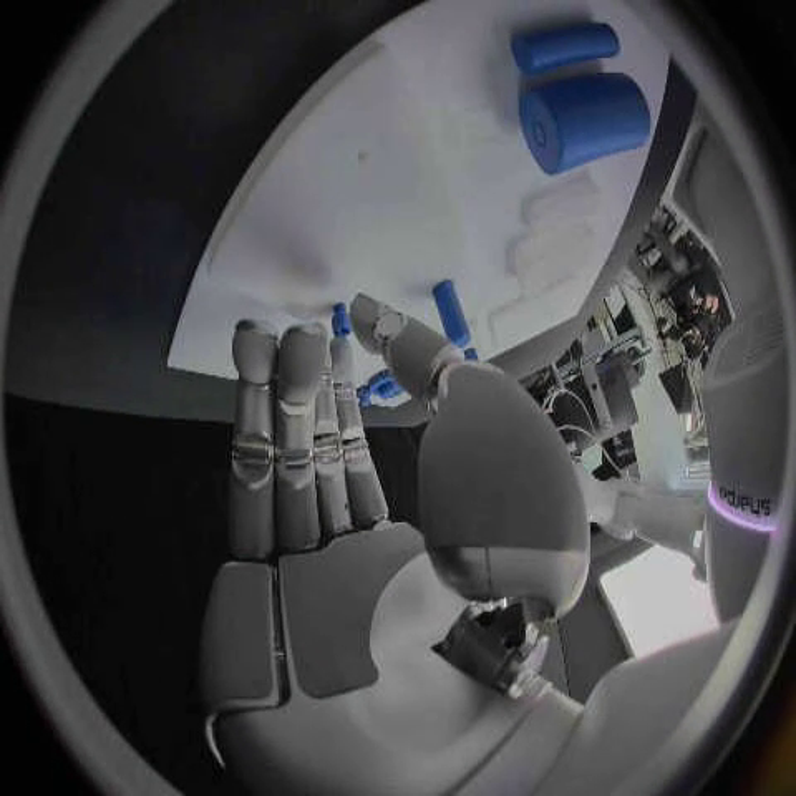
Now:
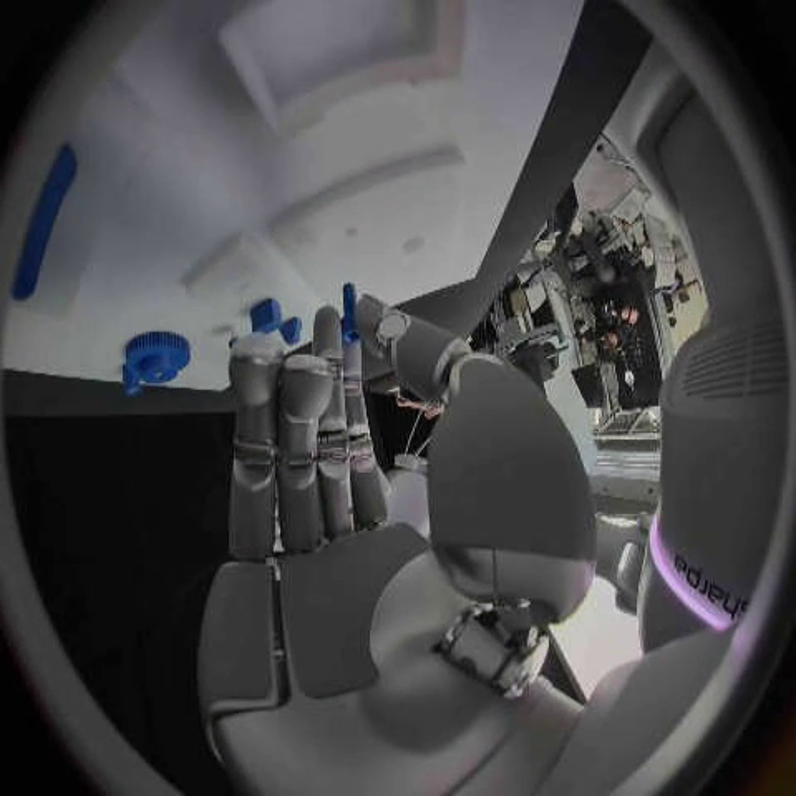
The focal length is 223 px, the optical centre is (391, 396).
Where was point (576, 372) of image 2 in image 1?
[663, 375]
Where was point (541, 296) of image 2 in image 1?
[619, 299]
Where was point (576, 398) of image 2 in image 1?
[664, 405]
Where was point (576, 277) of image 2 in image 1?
[651, 273]
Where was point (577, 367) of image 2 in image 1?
[664, 370]
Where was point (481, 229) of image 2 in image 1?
[579, 294]
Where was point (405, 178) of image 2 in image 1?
[552, 287]
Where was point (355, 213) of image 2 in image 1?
[528, 304]
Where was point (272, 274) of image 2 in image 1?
[479, 332]
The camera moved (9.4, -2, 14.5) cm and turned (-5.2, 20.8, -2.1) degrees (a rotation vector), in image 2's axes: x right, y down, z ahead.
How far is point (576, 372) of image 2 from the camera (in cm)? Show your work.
In image 1: (663, 375)
Lens distortion: too large to triangulate
Depth by eye ≈ 225.9 cm
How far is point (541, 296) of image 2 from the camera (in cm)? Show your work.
In image 1: (619, 299)
Lens distortion: too large to triangulate
Depth by eye ≈ 225.1 cm
